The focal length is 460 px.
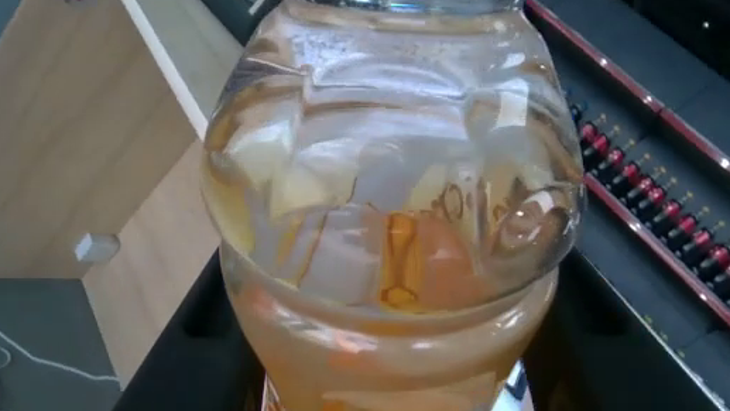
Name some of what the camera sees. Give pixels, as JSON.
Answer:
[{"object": "jar", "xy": [393, 245]}]

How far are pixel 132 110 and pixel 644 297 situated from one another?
213.2cm

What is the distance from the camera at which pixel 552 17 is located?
2317 mm

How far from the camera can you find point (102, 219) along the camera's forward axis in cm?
119.4

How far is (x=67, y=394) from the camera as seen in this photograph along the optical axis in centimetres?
106.0

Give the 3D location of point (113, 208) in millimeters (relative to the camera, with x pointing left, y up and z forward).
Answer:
(650, -8, 1187)

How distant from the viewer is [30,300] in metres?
1.166

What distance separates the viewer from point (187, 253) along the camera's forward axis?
1128 mm

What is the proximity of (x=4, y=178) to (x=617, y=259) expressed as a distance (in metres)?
2.276

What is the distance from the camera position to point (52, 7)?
2.618 ft

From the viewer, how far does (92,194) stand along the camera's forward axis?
1.115 meters

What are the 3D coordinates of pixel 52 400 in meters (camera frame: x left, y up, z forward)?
(0.713, -0.445, 1.034)

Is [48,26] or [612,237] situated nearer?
[48,26]

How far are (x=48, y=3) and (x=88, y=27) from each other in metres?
0.070

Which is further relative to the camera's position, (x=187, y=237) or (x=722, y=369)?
(x=722, y=369)

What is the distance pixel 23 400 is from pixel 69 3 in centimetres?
83.7

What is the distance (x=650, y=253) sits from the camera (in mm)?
2085

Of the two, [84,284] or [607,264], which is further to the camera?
[607,264]
